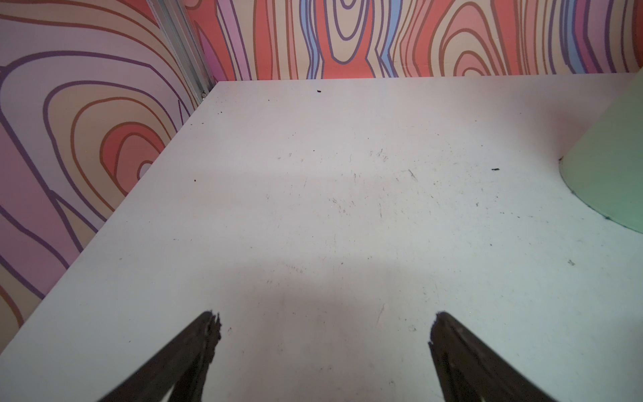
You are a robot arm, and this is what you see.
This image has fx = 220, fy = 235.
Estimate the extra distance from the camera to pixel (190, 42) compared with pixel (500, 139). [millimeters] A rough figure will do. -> around 122 millimeters
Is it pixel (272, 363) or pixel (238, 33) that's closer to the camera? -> pixel (272, 363)
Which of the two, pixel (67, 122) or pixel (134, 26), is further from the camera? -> pixel (134, 26)
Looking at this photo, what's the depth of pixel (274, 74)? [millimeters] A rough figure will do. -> around 410 millimeters
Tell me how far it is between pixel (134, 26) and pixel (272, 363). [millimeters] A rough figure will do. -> around 417 millimeters
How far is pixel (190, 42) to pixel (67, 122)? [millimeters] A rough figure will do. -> around 234 millimeters
